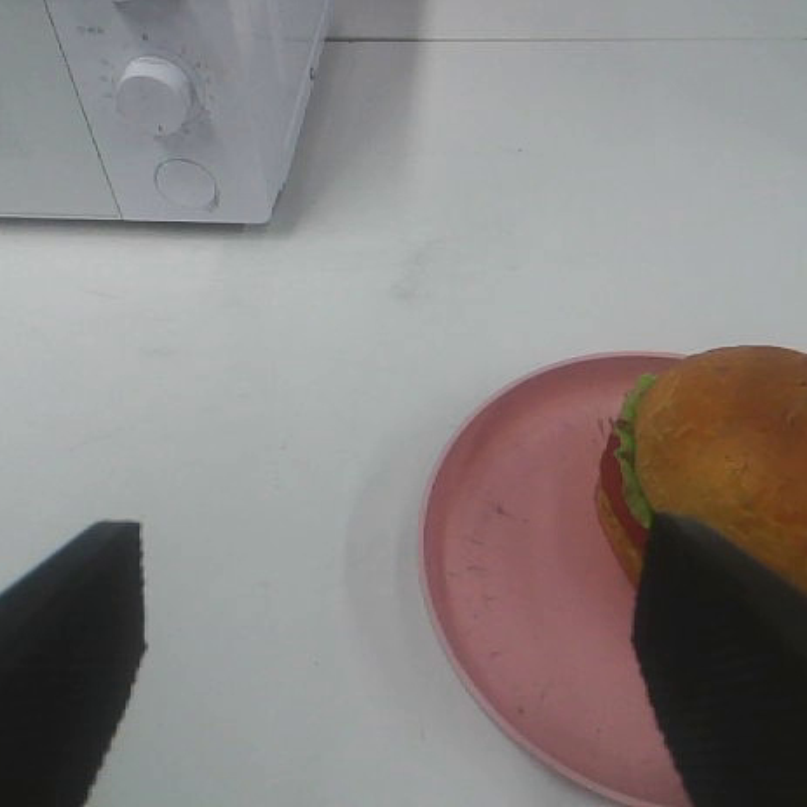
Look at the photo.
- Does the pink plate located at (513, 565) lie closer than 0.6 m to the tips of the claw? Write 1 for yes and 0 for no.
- 1
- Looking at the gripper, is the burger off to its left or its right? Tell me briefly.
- Confirmed: right.
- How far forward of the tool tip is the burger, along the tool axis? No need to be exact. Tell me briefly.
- 0.17 m ahead.
